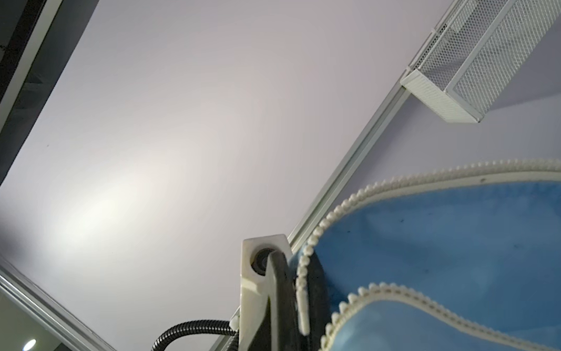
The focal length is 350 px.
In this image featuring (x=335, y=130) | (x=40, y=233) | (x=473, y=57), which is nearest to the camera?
(x=473, y=57)

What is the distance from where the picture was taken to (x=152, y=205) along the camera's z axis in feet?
2.359

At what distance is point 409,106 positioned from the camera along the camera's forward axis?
0.585 meters

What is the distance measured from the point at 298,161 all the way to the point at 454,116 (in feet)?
0.882

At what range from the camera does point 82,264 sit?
772 millimetres

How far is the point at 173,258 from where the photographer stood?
72.0 centimetres

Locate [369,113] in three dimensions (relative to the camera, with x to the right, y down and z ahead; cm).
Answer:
(15.6, -10.0, 59.6)

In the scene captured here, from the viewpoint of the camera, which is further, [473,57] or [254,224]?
[254,224]

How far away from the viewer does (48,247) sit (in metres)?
0.788

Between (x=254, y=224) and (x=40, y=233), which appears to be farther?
(x=40, y=233)

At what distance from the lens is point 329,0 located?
1.955 feet

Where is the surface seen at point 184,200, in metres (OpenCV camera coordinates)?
(-0.177, 0.045, 0.700)

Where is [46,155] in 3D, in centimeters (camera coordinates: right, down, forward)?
(-45.7, -3.6, 76.6)

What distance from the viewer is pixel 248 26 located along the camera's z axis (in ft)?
2.086

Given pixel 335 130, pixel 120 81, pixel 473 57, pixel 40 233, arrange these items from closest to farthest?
pixel 473 57 < pixel 335 130 < pixel 120 81 < pixel 40 233

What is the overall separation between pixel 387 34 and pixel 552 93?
0.932ft

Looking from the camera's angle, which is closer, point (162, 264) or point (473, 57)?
point (473, 57)

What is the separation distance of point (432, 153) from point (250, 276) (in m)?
0.462

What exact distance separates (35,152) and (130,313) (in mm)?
355

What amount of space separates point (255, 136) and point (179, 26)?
0.751 ft

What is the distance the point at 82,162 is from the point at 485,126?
0.755 m

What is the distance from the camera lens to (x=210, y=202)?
68.8 centimetres

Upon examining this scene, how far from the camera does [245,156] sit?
2.169 feet
